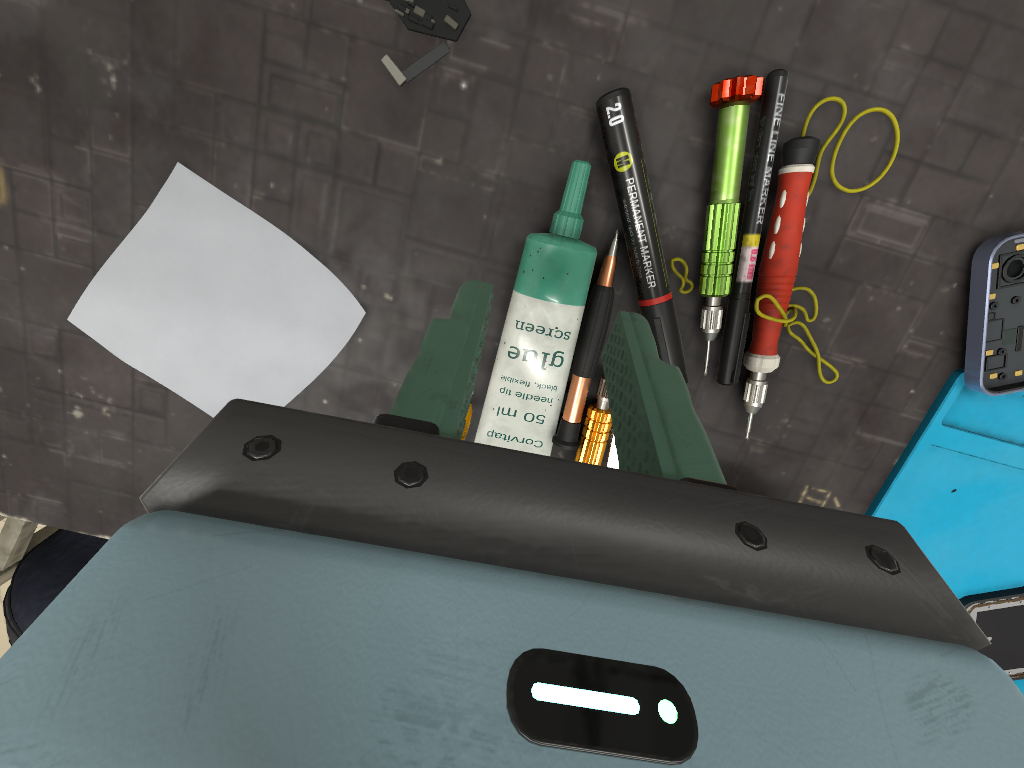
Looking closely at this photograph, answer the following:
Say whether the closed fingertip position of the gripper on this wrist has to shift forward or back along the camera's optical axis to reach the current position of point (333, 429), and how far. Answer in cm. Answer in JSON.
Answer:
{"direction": "back", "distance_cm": 8.6}

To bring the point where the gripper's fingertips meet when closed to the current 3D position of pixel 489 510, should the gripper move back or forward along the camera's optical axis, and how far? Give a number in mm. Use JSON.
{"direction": "back", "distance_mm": 92}

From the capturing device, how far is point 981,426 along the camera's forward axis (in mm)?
233

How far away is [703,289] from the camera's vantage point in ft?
0.676

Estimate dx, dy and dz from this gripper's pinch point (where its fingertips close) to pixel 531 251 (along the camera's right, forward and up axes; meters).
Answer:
(-0.005, 0.041, 0.037)

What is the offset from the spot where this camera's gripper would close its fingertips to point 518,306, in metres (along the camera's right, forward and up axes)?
(-0.010, 0.052, 0.015)

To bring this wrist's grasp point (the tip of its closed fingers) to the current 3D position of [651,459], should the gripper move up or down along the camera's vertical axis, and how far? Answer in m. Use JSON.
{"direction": "down", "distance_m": 0.038}

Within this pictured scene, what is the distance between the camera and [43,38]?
186mm

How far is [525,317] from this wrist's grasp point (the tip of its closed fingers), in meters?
0.054

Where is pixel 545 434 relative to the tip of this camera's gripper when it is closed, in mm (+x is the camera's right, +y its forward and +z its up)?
(5, 85, -50)

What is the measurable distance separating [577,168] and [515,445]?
141 mm

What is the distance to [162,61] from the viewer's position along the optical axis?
0.617ft

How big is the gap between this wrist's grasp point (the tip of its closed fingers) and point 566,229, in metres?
0.060

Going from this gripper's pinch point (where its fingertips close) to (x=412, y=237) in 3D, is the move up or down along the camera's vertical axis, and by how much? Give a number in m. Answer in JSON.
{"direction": "up", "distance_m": 0.050}

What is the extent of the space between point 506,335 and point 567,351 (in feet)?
0.102

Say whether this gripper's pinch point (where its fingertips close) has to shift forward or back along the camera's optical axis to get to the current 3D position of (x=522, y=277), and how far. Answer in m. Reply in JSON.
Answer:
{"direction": "forward", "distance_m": 0.046}

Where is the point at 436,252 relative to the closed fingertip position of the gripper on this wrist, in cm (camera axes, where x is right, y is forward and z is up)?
(-5.1, 6.0, 4.3)

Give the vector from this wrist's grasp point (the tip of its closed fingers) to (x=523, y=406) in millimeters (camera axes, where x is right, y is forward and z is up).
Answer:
(-7, 76, -34)

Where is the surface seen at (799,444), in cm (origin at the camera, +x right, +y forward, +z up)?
(16.1, 24.0, -3.4)

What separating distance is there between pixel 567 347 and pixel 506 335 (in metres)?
0.031
